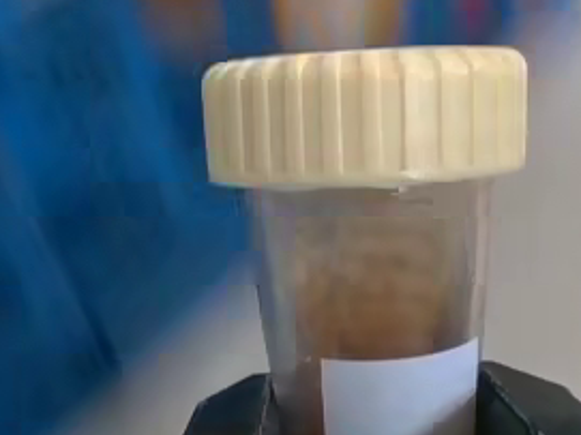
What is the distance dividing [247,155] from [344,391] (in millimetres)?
24

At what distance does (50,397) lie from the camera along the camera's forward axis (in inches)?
7.25

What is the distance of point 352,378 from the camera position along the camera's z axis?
0.265ft

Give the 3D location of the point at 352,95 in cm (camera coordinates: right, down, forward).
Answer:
(0.5, -1.1, 7.6)

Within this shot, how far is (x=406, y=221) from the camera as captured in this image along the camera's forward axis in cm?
8.0

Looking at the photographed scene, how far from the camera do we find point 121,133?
0.185 metres

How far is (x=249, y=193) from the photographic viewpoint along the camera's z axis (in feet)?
0.276

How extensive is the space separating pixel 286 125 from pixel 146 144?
0.111 meters

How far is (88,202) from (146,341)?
0.036m

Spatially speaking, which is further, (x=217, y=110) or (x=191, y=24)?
(x=191, y=24)

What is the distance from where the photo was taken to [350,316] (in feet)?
0.264

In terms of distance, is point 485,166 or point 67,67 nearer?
point 485,166

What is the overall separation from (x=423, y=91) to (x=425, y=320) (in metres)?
0.021

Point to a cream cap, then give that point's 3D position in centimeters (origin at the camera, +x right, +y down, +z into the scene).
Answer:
[365, 116], at (0.7, -0.9, 7.6)

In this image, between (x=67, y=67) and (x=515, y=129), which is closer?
(x=515, y=129)

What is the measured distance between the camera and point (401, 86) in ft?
0.250

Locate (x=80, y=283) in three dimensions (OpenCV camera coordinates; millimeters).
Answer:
(-45, 14, 182)

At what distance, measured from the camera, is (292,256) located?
0.270ft
